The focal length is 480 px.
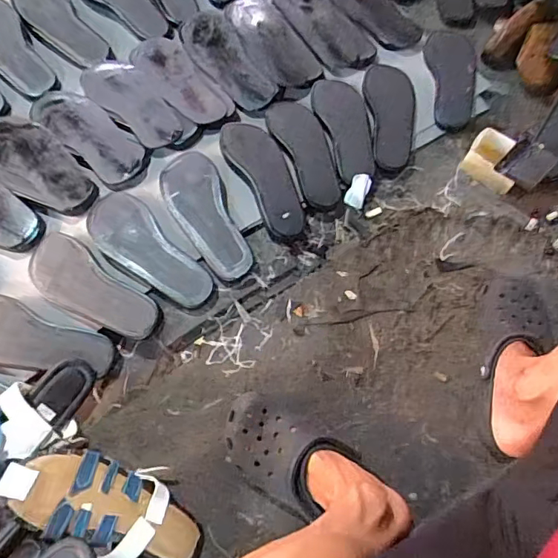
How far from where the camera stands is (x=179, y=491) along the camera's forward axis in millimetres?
628

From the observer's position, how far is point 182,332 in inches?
27.31

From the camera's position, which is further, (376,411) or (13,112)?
(13,112)

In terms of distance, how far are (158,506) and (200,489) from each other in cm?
6.6

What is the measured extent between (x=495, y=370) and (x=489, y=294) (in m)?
0.12

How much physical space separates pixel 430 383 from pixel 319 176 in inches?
14.85

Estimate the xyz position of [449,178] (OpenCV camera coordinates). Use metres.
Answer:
(0.298, -0.176, 0.841)

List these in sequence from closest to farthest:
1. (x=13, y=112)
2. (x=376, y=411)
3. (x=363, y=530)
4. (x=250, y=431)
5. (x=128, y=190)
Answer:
(x=363, y=530) → (x=250, y=431) → (x=376, y=411) → (x=128, y=190) → (x=13, y=112)

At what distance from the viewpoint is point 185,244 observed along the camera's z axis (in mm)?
717

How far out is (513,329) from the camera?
0.68m

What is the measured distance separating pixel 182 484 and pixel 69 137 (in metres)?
0.58

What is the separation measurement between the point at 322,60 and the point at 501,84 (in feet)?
1.11

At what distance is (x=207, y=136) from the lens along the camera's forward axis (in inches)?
31.47

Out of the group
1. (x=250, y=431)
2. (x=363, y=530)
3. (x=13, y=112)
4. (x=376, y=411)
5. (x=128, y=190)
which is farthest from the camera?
(x=13, y=112)

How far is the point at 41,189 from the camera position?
2.490 ft

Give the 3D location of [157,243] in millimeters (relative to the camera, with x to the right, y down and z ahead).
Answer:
(-179, -52, 707)

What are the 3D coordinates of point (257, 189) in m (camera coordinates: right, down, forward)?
(-0.035, -0.142, 0.762)

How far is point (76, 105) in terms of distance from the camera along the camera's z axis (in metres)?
0.85

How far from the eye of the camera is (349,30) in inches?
36.23

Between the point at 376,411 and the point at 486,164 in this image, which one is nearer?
the point at 376,411

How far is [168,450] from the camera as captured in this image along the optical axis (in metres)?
0.65

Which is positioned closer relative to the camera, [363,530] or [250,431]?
[363,530]

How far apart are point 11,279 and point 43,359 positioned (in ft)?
0.48
